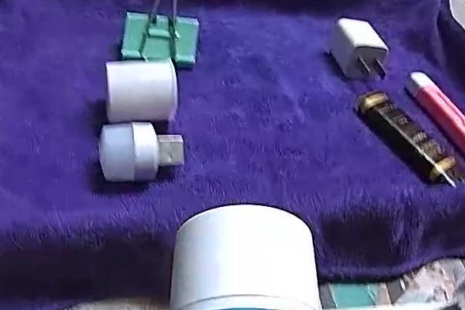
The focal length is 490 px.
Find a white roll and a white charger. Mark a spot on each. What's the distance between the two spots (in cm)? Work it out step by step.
White roll: pixel (142, 91), depth ≈ 20.9 cm
White charger: pixel (360, 49), depth ≈ 27.7 cm
Offset across the image ≈ 12.4 cm
Depth offset = 27.7 - 20.9 = 6.8 cm
Total distance = √(offset across the image² + depth offset²) = √(12.4² + 6.8²) = 14.1 cm
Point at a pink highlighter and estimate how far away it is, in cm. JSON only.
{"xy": [455, 120], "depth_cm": 27.1}
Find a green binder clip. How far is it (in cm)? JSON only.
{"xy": [161, 33], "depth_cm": 25.4}
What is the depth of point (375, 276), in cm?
20.0
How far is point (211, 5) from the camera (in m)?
0.305
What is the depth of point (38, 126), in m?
0.214
